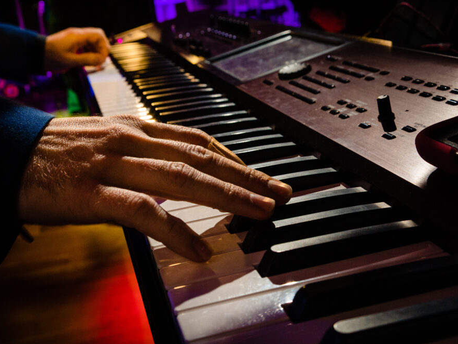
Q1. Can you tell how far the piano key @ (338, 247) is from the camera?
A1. 0.232 meters

